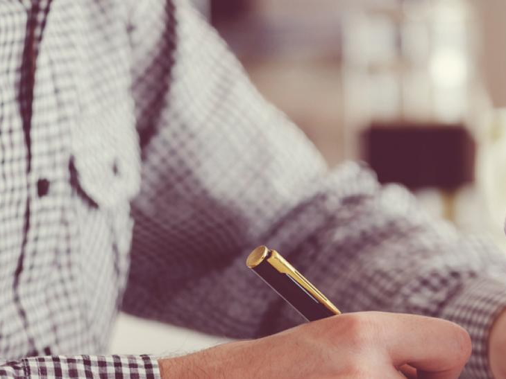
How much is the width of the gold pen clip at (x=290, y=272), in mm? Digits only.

5

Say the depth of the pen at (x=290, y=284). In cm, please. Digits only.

77.6

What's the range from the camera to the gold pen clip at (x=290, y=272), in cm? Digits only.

76.9

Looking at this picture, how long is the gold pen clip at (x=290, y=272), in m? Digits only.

0.048

